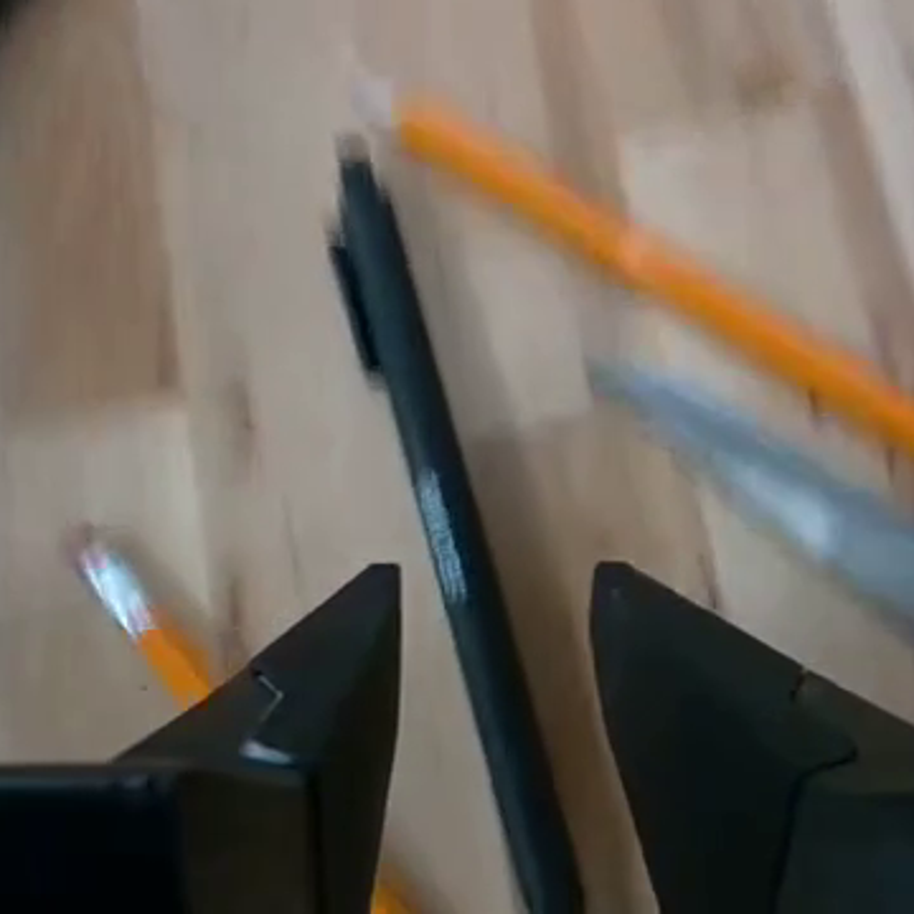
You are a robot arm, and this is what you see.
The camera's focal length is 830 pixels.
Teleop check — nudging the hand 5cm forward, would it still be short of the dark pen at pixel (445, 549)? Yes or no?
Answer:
No
